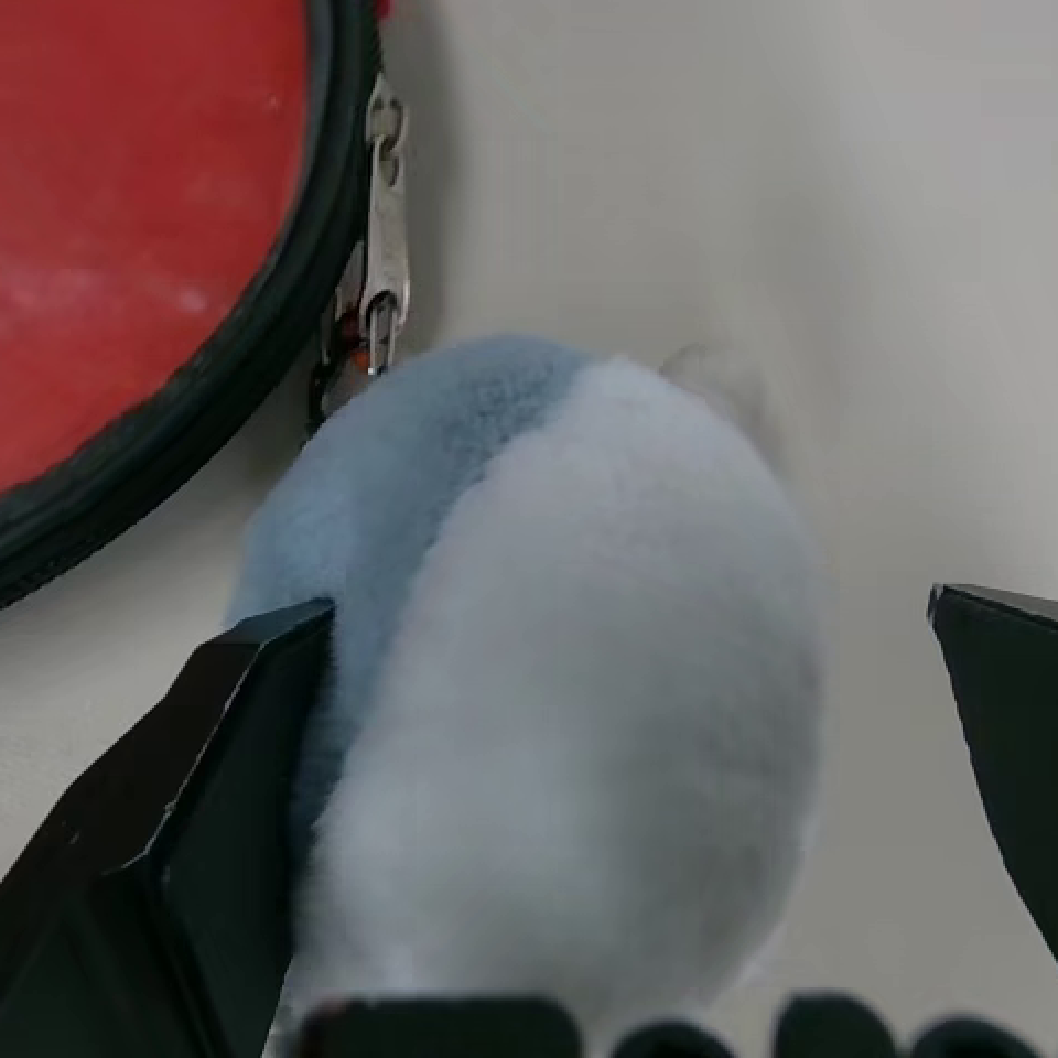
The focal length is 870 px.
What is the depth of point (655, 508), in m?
0.088
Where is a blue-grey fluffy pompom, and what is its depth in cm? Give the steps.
Pixel: (558, 686)
Edge pixels: (327, 692), (821, 692)
Size in the image = 821 - 327 = 494 px
Actual size ≈ 5.0 cm
Depth = focal length * actual size / size in the image = 870 * 5.0 / 494 = 8.8 cm
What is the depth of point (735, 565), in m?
0.088
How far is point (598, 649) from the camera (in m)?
0.082
